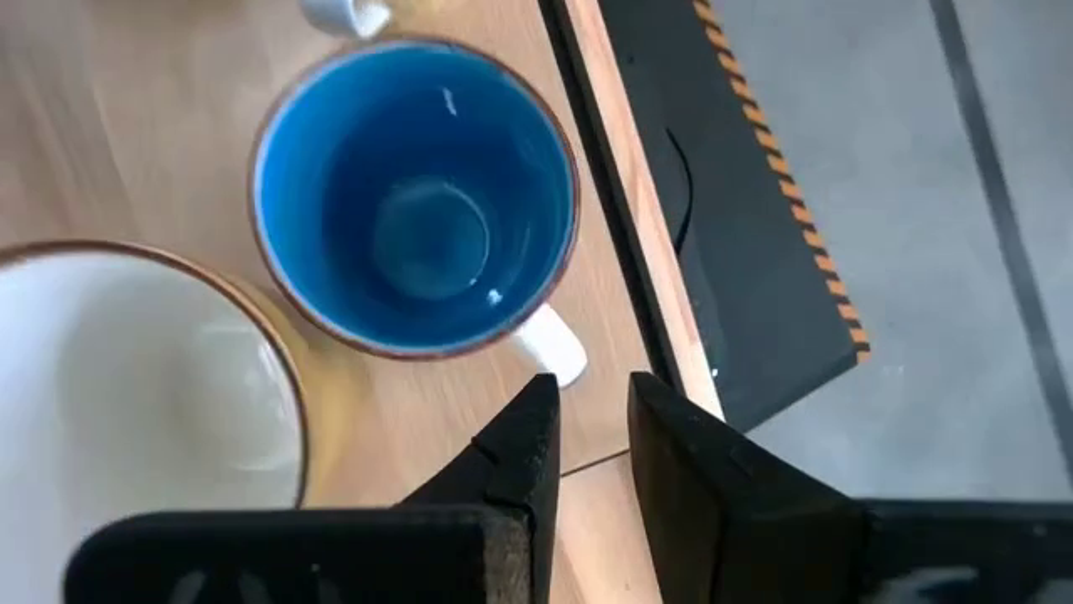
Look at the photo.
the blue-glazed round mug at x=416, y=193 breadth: 8.5 cm
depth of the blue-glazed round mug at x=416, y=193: 23.3 cm
